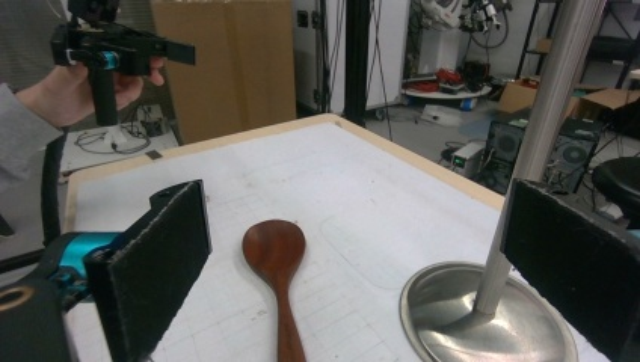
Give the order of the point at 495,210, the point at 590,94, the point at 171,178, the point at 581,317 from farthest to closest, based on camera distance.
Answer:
the point at 590,94
the point at 171,178
the point at 495,210
the point at 581,317

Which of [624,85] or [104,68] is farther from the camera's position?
[624,85]

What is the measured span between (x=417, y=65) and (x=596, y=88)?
1360mm

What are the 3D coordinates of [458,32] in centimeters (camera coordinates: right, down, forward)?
(125.0, -134.2, 292.8)

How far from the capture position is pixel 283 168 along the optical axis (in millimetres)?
574

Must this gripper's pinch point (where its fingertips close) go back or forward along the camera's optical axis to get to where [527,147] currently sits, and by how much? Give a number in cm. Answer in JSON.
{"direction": "forward", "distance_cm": 10.4}

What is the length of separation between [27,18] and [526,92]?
3.108 meters

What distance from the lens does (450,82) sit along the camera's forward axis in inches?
114.86

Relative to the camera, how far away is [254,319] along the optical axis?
0.310m

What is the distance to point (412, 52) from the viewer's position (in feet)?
9.676

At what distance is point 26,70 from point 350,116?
184.5 centimetres

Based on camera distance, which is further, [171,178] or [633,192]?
[633,192]

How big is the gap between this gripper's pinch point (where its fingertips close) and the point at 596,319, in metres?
0.069

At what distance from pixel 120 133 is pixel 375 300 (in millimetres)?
2237

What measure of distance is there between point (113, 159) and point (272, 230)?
187.6 cm

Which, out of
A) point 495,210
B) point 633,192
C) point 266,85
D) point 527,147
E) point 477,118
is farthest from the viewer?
point 477,118

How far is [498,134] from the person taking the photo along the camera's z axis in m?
1.601

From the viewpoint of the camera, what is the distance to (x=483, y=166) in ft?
5.652

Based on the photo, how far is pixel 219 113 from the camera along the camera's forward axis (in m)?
1.954

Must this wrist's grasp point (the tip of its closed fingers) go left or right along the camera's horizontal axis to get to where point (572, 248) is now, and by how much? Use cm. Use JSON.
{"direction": "right", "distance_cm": 4.3}

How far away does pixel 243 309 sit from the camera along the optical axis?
319mm

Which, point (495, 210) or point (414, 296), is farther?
point (495, 210)

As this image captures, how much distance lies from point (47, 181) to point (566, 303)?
0.551 metres

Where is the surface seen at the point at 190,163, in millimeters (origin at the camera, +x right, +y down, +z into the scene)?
(-236, -33, 602)

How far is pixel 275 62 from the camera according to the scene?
6.465 feet

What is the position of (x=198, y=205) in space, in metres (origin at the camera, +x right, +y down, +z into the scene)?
(-0.032, 0.006, 0.086)

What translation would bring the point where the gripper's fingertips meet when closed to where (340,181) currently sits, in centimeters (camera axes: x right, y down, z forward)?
(2.5, -0.8, 41.3)
